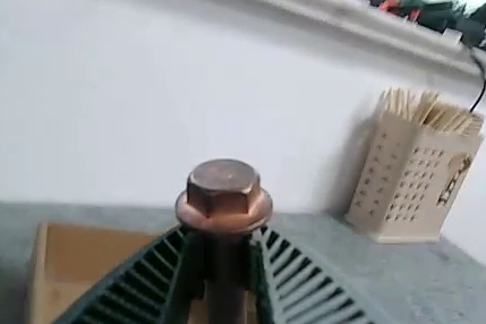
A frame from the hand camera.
**Measured from the camera's view, what's the offset of the cardboard box at (74, 256) from the copper bolt at (224, 204) in left/right, up/down and forward/back? Give it in inches. Count right and up and forward as positive. Return JSON.**
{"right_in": -4.7, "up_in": -2.5, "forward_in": 10.3}

**Where the cardboard box at (74, 256) currently is, that's where the perforated beige holder at (418, 164) should go; what's the move in the camera's left/right, up/down and forward/back directions? Give it in inches. Count right and up and forward as positive. Return JSON.**
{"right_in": -13.6, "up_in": -2.4, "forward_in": -10.5}

**Would the perforated beige holder at (418, 164) be narrow enough for fingers opened to 8 in? Return JSON.**
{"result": true}

